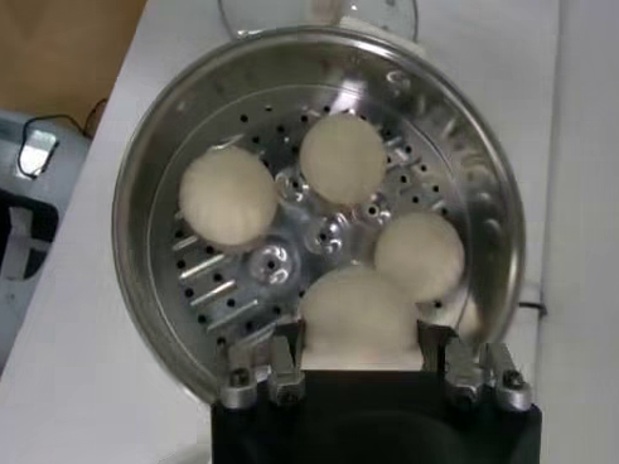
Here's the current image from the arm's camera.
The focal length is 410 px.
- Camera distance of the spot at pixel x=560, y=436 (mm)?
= 459
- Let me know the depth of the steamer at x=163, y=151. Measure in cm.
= 32.5
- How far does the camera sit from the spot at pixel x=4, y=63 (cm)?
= 128.0
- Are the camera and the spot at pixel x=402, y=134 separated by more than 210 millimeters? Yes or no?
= yes
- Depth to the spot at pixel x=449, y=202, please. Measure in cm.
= 36.0
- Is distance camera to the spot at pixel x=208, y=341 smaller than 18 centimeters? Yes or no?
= no
